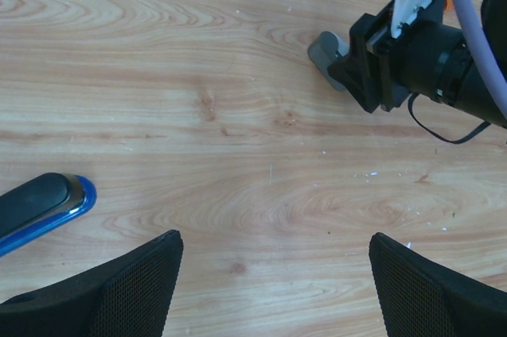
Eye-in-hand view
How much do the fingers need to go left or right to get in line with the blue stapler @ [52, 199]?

left by 16.5 cm

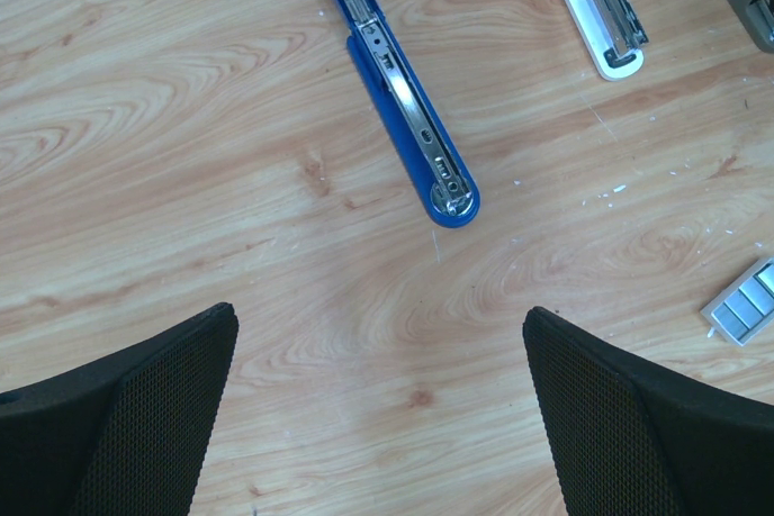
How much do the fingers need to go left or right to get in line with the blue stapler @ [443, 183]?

right by 3.8 cm

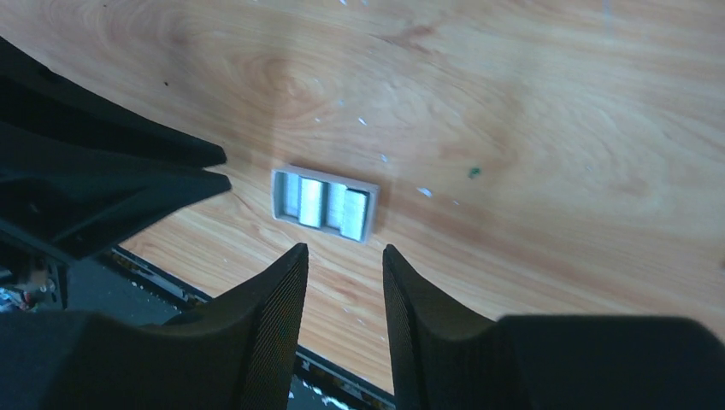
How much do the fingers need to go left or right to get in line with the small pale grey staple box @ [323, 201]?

left by 1.3 cm

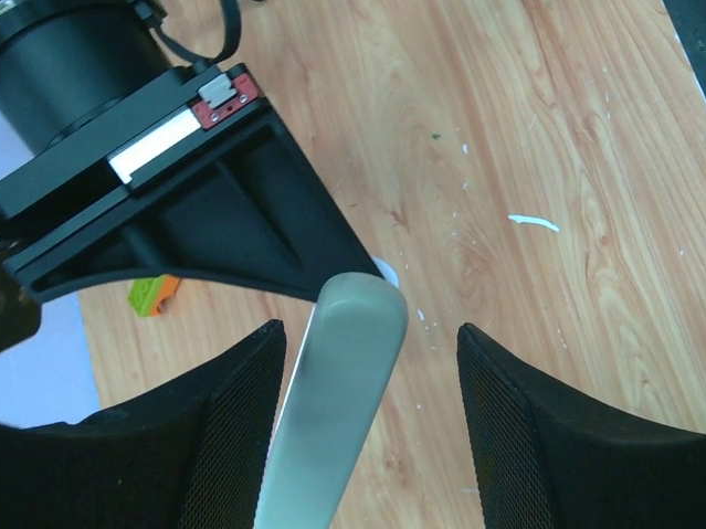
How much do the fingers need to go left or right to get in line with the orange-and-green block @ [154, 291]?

left by 23.2 cm

